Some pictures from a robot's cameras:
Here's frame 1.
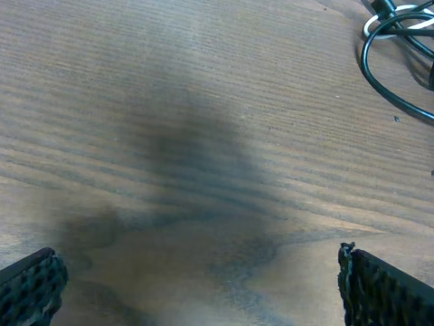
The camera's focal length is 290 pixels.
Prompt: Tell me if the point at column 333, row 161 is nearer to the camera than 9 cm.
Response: no

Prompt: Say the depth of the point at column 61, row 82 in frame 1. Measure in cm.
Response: 17.8 cm

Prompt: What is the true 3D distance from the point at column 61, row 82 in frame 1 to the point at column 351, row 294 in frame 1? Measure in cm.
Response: 18.7 cm

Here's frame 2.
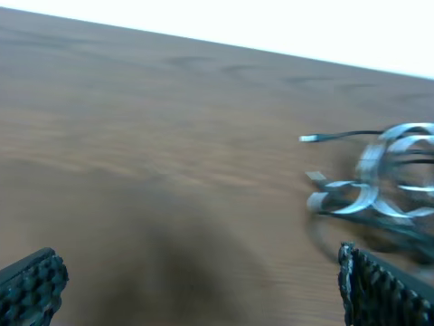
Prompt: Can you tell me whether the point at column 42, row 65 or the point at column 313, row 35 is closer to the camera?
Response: the point at column 42, row 65

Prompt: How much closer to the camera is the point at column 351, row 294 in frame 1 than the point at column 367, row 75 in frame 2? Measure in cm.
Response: 47.5 cm

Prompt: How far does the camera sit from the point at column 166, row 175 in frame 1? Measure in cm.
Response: 17.2 cm

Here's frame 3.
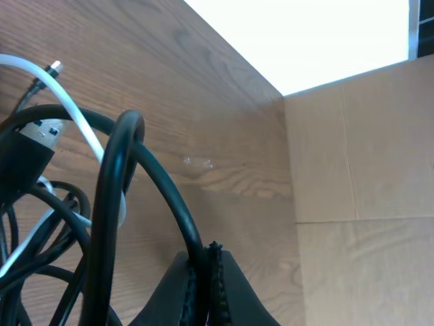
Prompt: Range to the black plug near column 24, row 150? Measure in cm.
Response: 16.4 cm

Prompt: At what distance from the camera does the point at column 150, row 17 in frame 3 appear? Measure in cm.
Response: 44.8 cm

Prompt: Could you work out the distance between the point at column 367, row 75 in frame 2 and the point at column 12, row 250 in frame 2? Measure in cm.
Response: 61.6 cm

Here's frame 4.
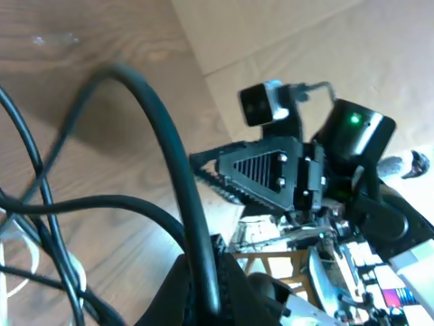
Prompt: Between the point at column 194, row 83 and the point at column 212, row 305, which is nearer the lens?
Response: the point at column 212, row 305

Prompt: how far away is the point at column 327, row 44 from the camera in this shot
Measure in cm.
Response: 75.3 cm

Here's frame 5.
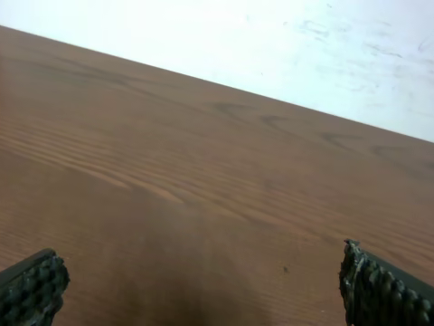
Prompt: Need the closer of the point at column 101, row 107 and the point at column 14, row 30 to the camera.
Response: the point at column 101, row 107

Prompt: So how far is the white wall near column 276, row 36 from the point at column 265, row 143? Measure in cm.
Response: 21.6 cm

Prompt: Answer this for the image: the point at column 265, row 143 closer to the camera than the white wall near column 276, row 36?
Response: yes

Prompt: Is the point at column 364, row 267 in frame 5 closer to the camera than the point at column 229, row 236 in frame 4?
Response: yes

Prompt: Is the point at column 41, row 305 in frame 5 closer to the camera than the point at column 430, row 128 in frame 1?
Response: yes

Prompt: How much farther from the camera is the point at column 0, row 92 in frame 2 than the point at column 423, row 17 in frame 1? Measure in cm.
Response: 9.7 cm

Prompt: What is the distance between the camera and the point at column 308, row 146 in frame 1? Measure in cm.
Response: 20.0 cm

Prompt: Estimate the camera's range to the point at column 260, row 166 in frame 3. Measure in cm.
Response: 72.6 cm

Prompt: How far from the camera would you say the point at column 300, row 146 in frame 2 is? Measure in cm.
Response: 39.0 cm

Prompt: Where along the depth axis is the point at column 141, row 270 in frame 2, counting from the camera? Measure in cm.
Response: 24.1 cm

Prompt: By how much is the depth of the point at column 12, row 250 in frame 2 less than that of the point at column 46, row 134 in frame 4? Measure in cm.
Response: 11.7 cm

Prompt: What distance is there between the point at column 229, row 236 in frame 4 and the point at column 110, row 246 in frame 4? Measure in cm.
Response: 38.2 cm

